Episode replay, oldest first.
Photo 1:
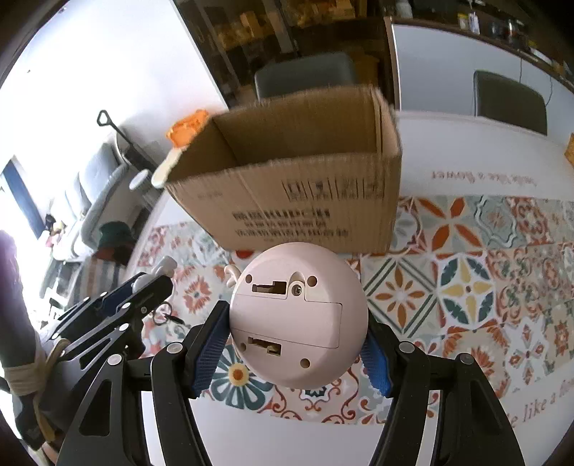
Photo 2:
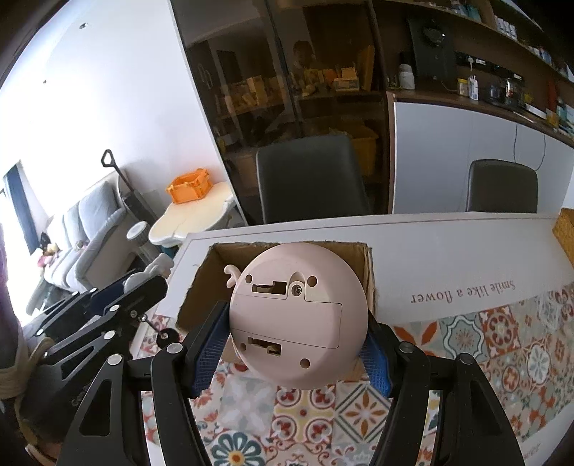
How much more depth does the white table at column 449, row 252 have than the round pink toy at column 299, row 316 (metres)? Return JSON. {"answer_m": 0.308}
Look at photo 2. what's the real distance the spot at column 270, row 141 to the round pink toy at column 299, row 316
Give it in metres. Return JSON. {"answer_m": 1.123}
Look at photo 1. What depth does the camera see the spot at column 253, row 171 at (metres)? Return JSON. {"answer_m": 0.173}
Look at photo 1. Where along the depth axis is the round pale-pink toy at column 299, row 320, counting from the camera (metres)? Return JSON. {"answer_m": 0.085}
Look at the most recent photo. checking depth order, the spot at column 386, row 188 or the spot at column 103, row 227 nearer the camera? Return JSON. {"answer": "spot at column 386, row 188"}
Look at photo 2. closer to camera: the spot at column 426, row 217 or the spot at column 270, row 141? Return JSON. {"answer": "spot at column 426, row 217"}
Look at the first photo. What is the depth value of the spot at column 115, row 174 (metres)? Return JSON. {"answer_m": 1.408}
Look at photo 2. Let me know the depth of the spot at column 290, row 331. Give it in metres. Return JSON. {"answer_m": 0.085}
